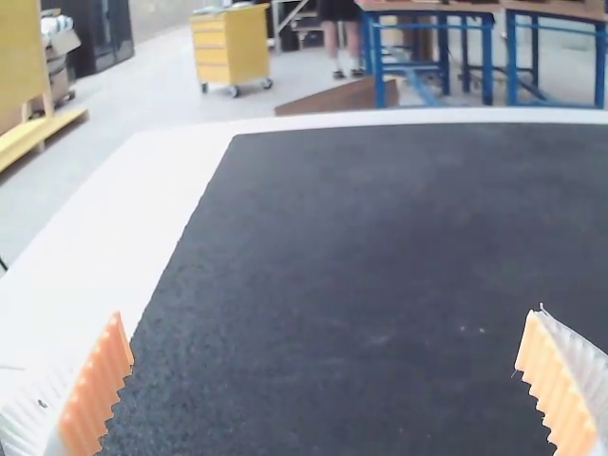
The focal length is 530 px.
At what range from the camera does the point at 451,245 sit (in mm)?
546

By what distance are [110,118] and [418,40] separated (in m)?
2.992

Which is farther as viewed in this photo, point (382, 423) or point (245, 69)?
point (245, 69)

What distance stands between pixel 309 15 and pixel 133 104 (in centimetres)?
247.9

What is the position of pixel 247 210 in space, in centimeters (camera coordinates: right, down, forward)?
(-10.1, -3.4, 65.7)

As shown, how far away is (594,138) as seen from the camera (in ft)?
2.786

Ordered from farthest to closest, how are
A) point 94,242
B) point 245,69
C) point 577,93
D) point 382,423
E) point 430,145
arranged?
1. point 245,69
2. point 577,93
3. point 430,145
4. point 94,242
5. point 382,423

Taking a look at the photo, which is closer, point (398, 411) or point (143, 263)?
point (398, 411)

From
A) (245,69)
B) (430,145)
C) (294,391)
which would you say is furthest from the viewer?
(245,69)

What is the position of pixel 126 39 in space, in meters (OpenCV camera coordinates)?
(-3.093, -3.053, 7.001)

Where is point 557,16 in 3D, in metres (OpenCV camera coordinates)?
(1.424, -1.371, 2.681)

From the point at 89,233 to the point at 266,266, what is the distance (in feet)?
0.967

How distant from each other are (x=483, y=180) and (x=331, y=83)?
4.141 meters

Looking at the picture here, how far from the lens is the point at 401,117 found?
0.991 metres

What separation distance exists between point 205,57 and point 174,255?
13.854ft

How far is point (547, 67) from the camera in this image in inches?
188.59

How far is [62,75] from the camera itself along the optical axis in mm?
5136

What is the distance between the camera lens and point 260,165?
0.801 m

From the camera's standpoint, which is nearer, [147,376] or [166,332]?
[147,376]

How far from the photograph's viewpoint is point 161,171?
832 millimetres

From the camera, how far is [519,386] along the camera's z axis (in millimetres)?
354

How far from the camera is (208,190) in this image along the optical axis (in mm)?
731

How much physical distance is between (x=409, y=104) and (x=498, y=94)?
837mm
